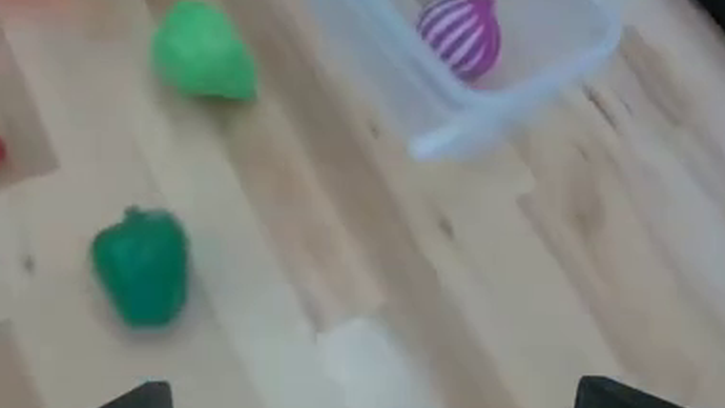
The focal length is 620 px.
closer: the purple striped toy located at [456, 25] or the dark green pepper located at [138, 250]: The dark green pepper.
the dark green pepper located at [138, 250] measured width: 0.043m.
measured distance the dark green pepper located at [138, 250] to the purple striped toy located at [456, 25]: 0.239m.
